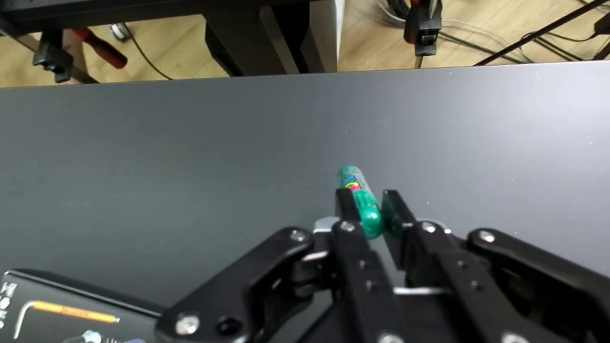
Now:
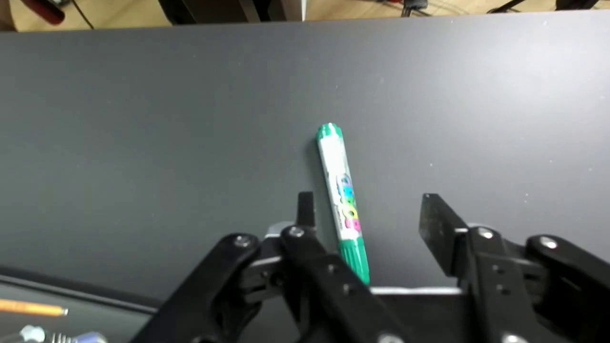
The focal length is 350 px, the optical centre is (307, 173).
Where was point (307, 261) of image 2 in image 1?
on the gripper
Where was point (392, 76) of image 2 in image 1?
[396, 123]
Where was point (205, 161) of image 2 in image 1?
[233, 196]
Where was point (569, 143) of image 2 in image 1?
[559, 186]
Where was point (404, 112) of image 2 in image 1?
[405, 155]
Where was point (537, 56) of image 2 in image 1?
[530, 105]
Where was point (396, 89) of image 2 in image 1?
[398, 135]
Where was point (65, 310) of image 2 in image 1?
[117, 319]
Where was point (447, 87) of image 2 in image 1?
[445, 133]
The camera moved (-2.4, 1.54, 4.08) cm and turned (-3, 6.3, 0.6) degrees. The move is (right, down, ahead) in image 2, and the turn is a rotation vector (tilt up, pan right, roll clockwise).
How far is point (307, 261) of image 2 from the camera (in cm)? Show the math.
In image 1: it moves with the camera, so can't triangulate
Depth by eye ~ 10.1 cm
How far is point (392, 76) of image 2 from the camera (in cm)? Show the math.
In image 1: (396, 123)
Lens distortion: small
Corrected for the turn = (396, 123) rotated by (3, -6.3, -0.6) degrees = (356, 105)
Shift in x = 356 - 392 = -36 px
Pixels from centre = 356 - 307 = 49 px
Depth = (focal length * move right - pixels from centre * move ahead) / shift = (350 * (-2.4) - 49 * 4.08) / (-36) = (-840 - 199.92) / (-36) = -1039.92 / (-36) = 28.9 cm
